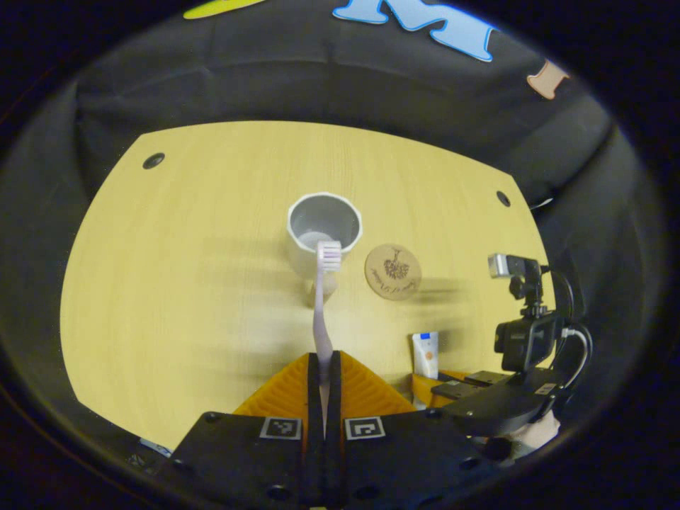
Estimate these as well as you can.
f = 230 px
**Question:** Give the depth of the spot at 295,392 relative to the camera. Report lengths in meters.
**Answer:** 0.091 m

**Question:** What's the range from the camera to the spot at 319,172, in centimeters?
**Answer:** 40.3 cm

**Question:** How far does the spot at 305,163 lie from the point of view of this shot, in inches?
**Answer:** 16.0 in

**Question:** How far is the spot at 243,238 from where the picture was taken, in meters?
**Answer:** 0.319 m

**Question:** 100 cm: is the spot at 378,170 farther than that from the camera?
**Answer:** no

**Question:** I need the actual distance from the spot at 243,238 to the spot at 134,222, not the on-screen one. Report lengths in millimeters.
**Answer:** 236 mm

